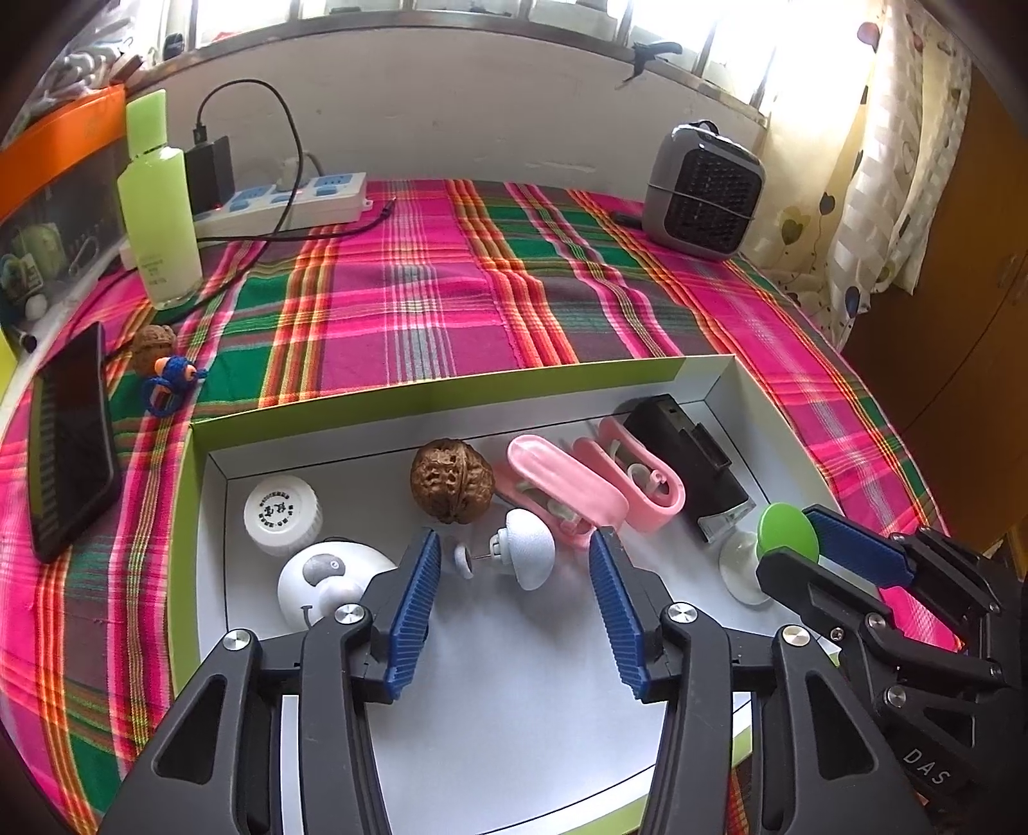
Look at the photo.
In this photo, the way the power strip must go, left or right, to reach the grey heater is right.
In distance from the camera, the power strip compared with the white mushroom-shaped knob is farther.
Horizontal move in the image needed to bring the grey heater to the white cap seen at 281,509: left.
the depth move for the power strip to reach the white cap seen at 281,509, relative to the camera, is closer
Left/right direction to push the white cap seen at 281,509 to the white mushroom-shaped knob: right.
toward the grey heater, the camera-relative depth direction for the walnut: farther
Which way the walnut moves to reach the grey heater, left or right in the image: right.
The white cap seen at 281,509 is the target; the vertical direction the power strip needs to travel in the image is down.
